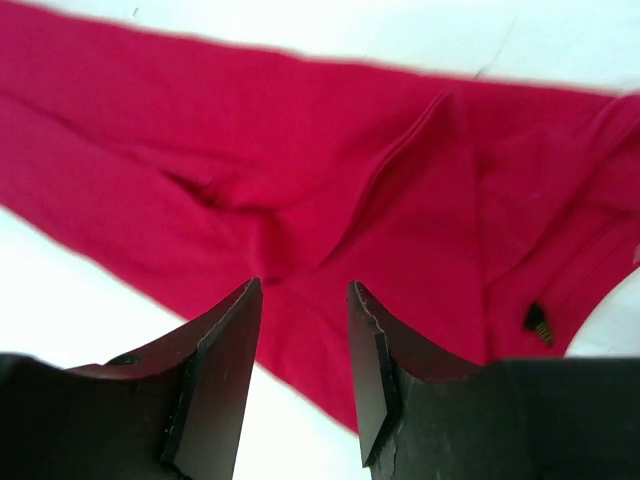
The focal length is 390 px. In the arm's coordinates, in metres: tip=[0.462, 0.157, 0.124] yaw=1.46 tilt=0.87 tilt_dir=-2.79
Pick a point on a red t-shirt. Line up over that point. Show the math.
Red t-shirt: pixel (300, 150)
Spot straight below the gripper: (387, 254)
Gap right in the image ~ -0.057 m
Gap up in the image ~ 0.063 m
Image right, in the arm's axes = (cos(yaw), sin(yaw)) = (cos(1.46), sin(1.46)) = (0.111, 0.994)
Image up, in the arm's axes = (-sin(yaw), cos(yaw)) = (-0.994, 0.111)
Move = gap right * image right + gap up * image up = -0.057 * (0.111, 0.994) + 0.063 * (-0.994, 0.111) = (-0.069, -0.050) m
Goal = tip + move = (0.462, 0.157) + (-0.069, -0.050) = (0.393, 0.107) m
Distance to move = sqrt((-0.069)**2 + (-0.050)**2) = 0.085 m
Lined up before the move (within 0.02 m)? 0.085 >= 0.02, so no
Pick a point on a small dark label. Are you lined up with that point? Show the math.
Small dark label: pixel (540, 320)
Spot straight below the gripper: (387, 254)
Gap right in the image ~ 0.085 m
Gap up in the image ~ -0.029 m
Image right, in the arm's axes = (cos(yaw), sin(yaw)) = (cos(1.46), sin(1.46)) = (0.111, 0.994)
Image up, in the arm's axes = (-sin(yaw), cos(yaw)) = (-0.994, 0.111)
Move = gap right * image right + gap up * image up = 0.085 * (0.111, 0.994) + (-0.029) * (-0.994, 0.111) = (0.038, 0.081) m
Goal = tip + move = (0.462, 0.157) + (0.038, 0.081) = (0.500, 0.238) m
Distance to move = sqrt(0.038**2 + 0.081**2) = 0.089 m
Lined up (within 0.02 m)? 0.089 >= 0.02, so no
